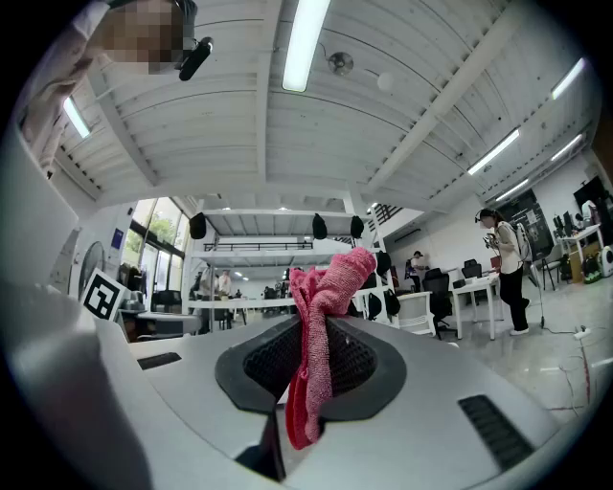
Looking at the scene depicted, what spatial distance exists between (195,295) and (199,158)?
7.913 feet

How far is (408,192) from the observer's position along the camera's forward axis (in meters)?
2.949

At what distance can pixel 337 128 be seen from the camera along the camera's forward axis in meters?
1.572

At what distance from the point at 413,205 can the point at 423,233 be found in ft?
6.766

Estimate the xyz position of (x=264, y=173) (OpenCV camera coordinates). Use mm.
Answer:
(-698, -1009, 1904)

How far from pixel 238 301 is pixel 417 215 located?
4.687m

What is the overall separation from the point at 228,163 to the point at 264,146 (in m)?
0.761

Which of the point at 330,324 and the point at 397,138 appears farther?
the point at 397,138

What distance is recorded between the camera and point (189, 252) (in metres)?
1.018

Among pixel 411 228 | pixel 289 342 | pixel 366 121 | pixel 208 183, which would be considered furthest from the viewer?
pixel 411 228

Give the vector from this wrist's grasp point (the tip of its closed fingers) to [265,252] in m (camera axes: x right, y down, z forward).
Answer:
(-0.409, 0.022, 1.122)

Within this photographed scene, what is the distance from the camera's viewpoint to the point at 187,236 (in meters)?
4.428

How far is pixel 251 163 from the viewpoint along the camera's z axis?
1907mm

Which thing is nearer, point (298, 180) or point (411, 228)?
point (298, 180)

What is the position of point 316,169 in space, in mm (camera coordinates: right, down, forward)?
(54, -1229, 2247)

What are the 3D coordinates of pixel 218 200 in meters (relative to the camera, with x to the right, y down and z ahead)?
(-2.719, -1.245, 3.638)

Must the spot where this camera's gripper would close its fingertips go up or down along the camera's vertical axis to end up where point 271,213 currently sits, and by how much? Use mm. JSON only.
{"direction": "up", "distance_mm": 347}

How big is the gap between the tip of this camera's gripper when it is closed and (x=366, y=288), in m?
1.641

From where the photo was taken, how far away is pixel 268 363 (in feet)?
0.218

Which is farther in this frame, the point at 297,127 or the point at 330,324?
the point at 297,127

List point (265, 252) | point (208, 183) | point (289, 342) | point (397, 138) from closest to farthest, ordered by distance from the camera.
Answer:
point (289, 342), point (265, 252), point (397, 138), point (208, 183)

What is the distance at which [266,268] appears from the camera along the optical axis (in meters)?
1.771

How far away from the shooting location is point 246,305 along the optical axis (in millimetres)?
1035

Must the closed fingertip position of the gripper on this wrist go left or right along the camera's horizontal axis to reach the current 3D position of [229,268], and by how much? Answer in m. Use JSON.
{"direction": "left", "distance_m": 1.042}

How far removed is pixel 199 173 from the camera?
6.053ft

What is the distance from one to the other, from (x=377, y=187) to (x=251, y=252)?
2488 millimetres

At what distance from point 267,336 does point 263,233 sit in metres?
1.921
